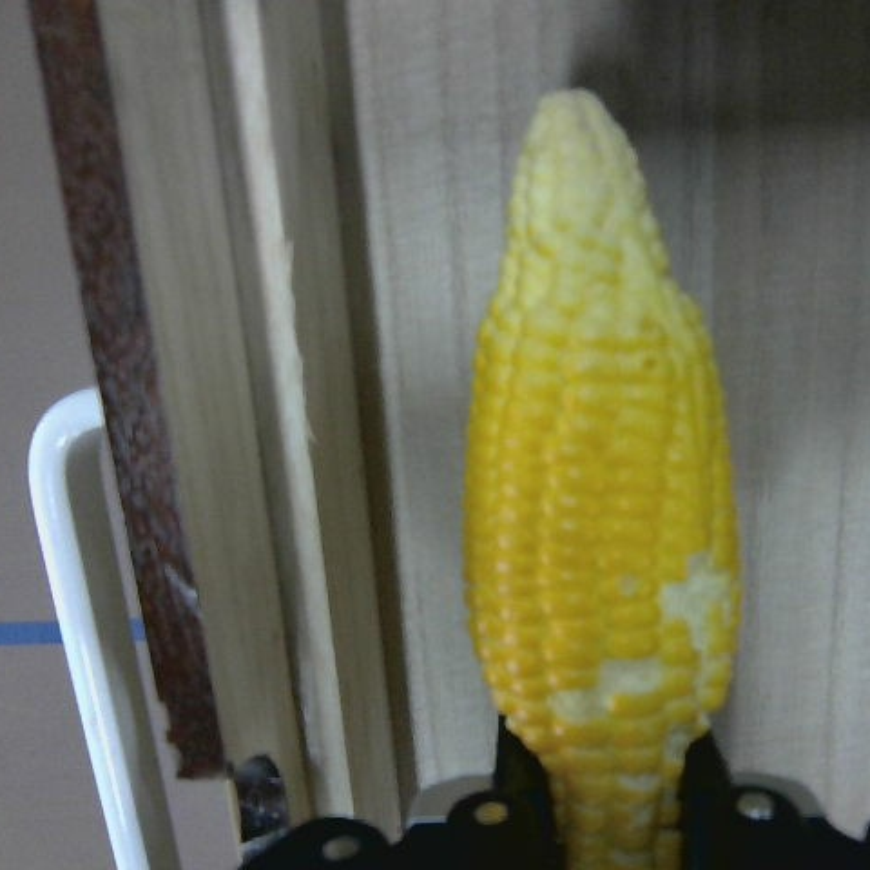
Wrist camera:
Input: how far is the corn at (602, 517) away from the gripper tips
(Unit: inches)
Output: 2.3 inches.
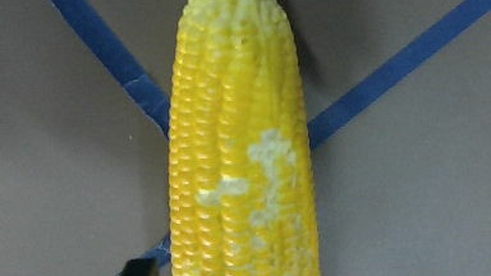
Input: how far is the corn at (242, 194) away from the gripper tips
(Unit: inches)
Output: 1.4 inches.
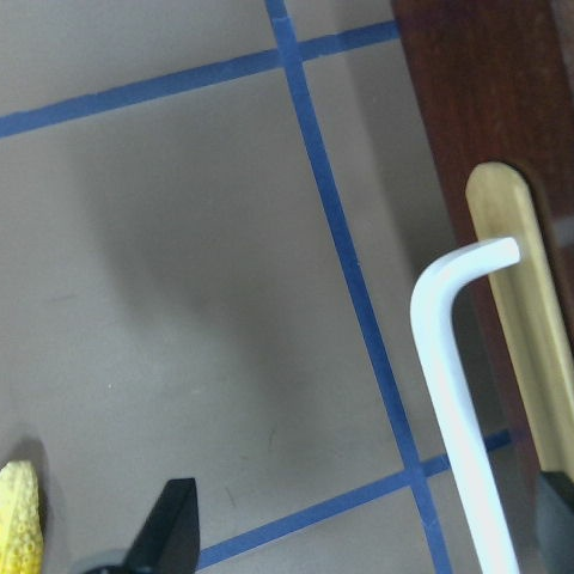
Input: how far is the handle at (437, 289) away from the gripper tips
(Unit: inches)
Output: 2.4 inches.
